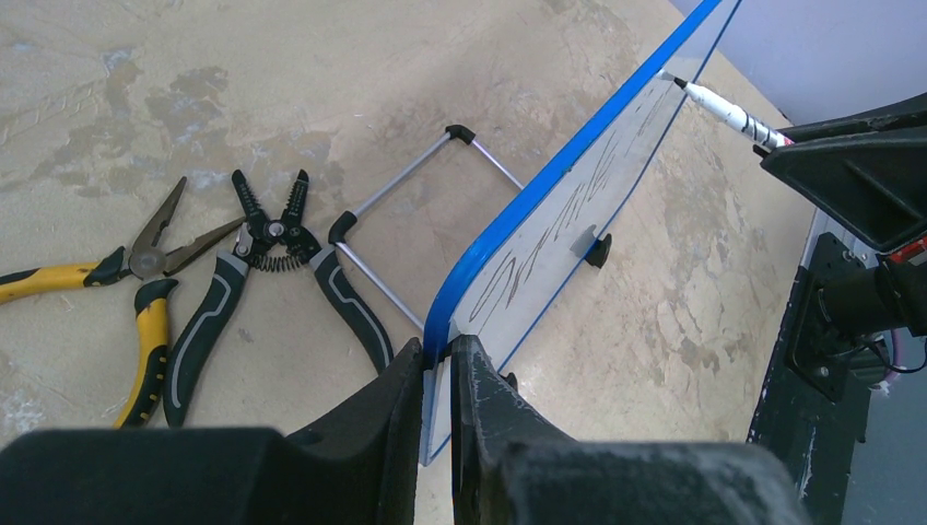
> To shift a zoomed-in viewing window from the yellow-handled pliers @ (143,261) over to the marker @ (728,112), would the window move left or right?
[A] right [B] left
[A]
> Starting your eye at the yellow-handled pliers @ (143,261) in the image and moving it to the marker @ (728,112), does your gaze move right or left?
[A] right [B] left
[A]
